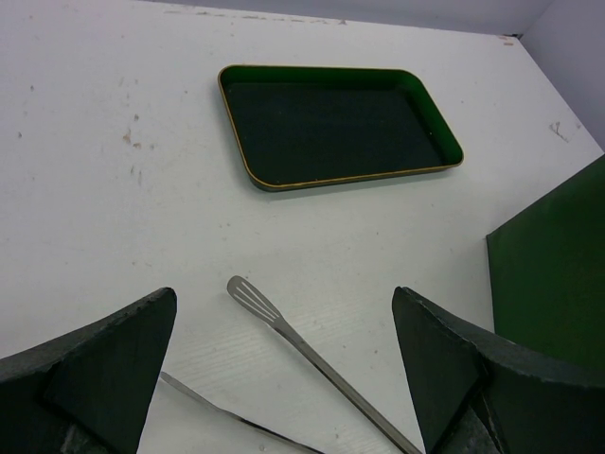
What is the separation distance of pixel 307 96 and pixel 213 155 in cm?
16.6

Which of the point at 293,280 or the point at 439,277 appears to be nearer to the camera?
the point at 293,280

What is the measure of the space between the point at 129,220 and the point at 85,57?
21.7 centimetres

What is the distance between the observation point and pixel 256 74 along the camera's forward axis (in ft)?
1.537

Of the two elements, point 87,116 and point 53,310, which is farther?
point 87,116

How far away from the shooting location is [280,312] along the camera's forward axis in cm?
34.8

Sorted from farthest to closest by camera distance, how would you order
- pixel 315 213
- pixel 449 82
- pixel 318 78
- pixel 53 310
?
1. pixel 449 82
2. pixel 318 78
3. pixel 315 213
4. pixel 53 310

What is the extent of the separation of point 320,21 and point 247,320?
492 millimetres

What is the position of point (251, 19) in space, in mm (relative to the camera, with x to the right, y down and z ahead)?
(-75, -303, 538)

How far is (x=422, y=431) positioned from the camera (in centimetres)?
11.5

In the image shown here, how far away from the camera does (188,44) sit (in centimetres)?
47.7

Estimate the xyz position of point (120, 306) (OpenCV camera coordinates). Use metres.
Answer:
(-0.152, 0.067, 0.310)

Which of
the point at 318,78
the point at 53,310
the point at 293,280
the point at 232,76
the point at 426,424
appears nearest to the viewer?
the point at 426,424

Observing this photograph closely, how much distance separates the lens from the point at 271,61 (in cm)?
51.0

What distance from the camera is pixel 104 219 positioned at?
340mm

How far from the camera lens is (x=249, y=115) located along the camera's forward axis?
447 mm

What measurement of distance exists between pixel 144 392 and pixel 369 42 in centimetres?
62.4

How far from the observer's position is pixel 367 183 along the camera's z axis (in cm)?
45.9

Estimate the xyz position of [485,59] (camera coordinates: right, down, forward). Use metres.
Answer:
(0.351, -0.323, 0.698)

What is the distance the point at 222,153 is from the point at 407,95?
12.45 inches

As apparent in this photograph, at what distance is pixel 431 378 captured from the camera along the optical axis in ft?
0.347

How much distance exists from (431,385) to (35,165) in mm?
387

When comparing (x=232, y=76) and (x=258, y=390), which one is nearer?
(x=258, y=390)
